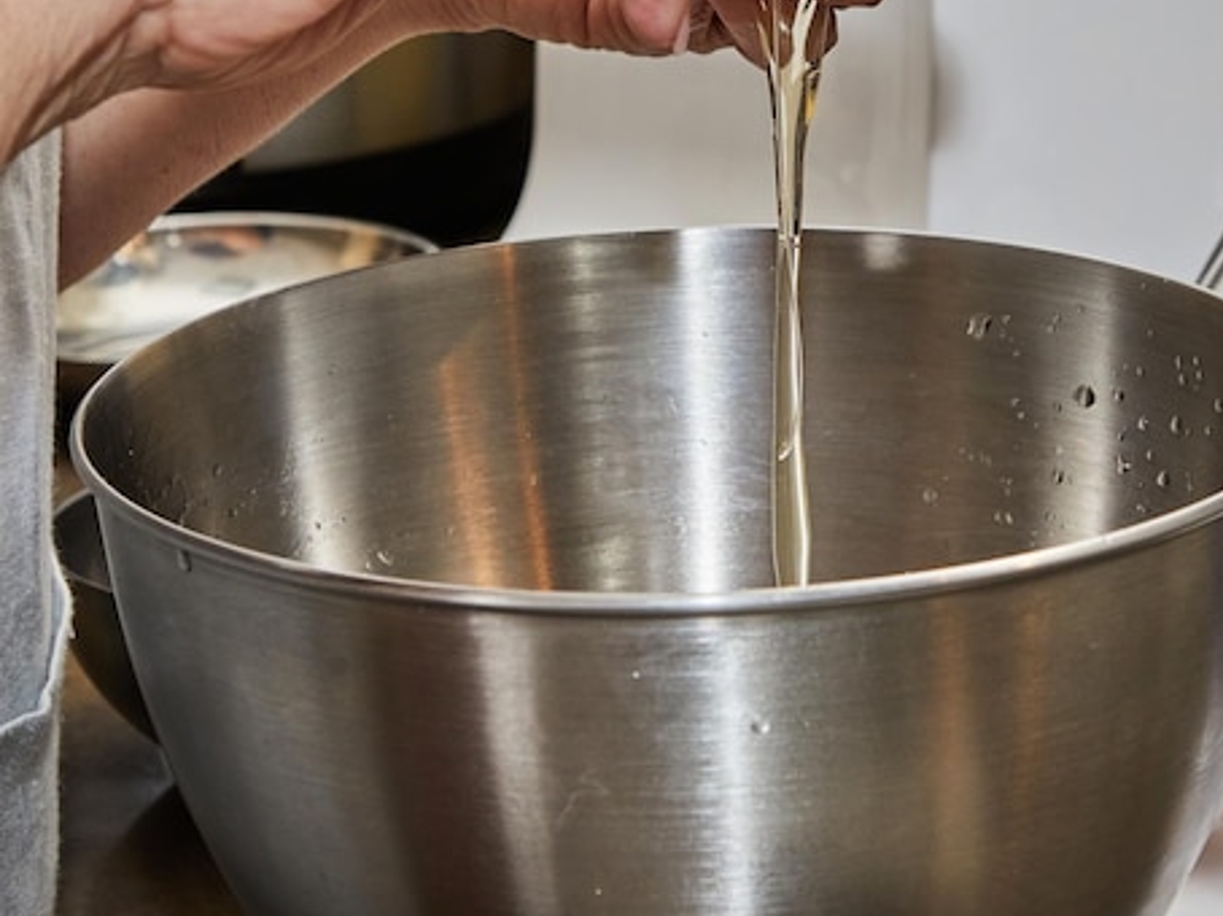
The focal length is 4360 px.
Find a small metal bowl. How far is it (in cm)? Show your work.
Location: (203, 278)
Edge pixels: (57, 330), (426, 238)
Span in pixels = √((426 - 57)² + (330 - 238)²) = 380 px
Real span ≈ 11.4 cm
Depth = focal length · real span / span in pixels = 4360 · 11.4 / 380 = 130.8 cm
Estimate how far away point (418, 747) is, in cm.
70.2
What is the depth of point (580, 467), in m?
0.882
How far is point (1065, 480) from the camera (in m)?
0.862
